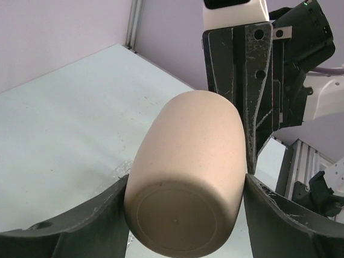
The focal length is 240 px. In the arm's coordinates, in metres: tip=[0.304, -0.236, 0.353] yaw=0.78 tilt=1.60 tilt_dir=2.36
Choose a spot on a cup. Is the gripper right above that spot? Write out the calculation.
Cup: pixel (190, 145)
Going straight down, the gripper lands at: (189, 174)
Gap right in the picture: about -0.011 m
Gap up in the picture: about -0.009 m (as if seen from straight overhead; perspective puts the point's pixel above the landing spot)
Picture right, in the arm's axes = (cos(yaw), sin(yaw)) = (cos(0.78), sin(0.78)) = (0.711, 0.703)
Picture up, in the arm's axes = (-sin(yaw), cos(yaw)) = (-0.703, 0.711)
Move = gap right * picture right + gap up * picture up = -0.011 * (0.711, 0.703) + (-0.009) * (-0.703, 0.711) = (-0.001, -0.014) m
Goal = tip + move = (0.304, -0.236) + (-0.001, -0.014) = (0.303, -0.250) m
Distance to move = sqrt((-0.001)^2 + (-0.014)^2) = 0.014 m
Lined up (within 0.02 m)? 0.014 < 0.02, so yes
